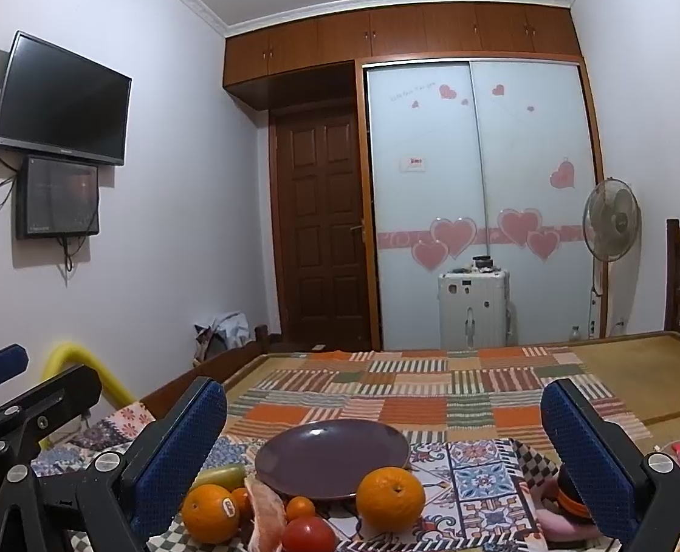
what depth is the surface at (x=213, y=16) at
6.9 feet
Identify whichever of the surface at (x=145, y=200) and the surface at (x=401, y=200) lies farther from the camera.
The surface at (x=401, y=200)
The surface at (x=508, y=49): more than 10 feet from the lens or not?
Nope
What is the depth value of the surface at (x=333, y=198)?
9.7 feet
Give the depth of the surface at (x=138, y=302) relative to the camera.
5.5 feet
I'd like the distance from the camera to the surface at (x=117, y=276).
5.0 feet
Tell me the distance between the surface at (x=213, y=16) and the surface at (x=117, y=276).
6.3 feet
